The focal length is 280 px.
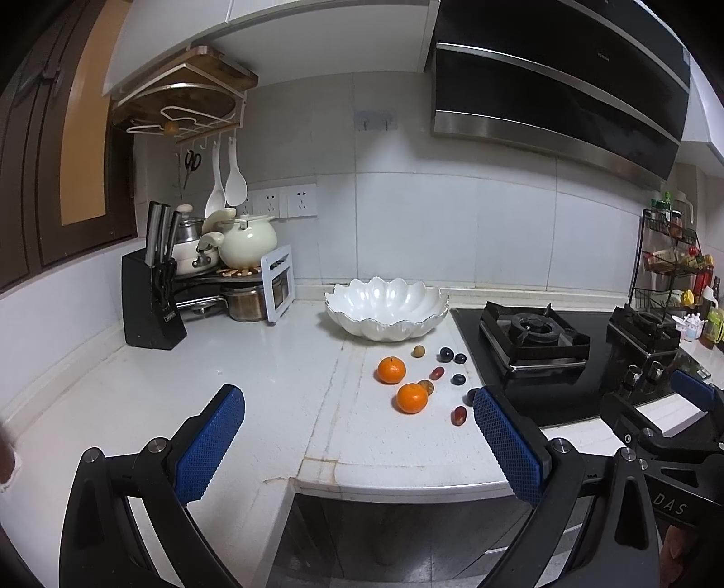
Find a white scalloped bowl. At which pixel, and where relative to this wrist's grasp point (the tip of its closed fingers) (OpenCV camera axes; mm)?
[387,312], offset (73, -20, 572)

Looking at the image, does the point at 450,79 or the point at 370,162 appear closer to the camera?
the point at 450,79

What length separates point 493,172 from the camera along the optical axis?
0.627 meters

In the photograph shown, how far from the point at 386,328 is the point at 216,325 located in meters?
0.444

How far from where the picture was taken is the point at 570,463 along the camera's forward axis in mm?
53

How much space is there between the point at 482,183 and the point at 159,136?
37.10 inches

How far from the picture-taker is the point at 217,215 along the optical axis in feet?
1.905

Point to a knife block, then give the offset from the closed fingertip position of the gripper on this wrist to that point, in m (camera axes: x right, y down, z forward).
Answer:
[152, 303], offset (-0.452, -0.042, 0.356)

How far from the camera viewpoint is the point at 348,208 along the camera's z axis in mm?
718

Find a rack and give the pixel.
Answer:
(278, 264)

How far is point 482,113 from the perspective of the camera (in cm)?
47.4

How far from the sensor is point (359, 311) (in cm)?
69.1

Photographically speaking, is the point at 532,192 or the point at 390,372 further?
the point at 532,192

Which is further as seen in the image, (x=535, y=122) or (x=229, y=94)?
(x=535, y=122)

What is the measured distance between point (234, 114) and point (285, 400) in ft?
2.243

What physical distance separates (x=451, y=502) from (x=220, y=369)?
17.78 inches

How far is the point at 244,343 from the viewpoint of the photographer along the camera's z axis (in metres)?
0.576

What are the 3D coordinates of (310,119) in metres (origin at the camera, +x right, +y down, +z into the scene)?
(-0.132, -0.513, 0.627)

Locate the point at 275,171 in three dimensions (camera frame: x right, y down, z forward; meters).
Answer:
(-0.236, -0.383, 0.695)

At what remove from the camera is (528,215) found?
65.6 cm
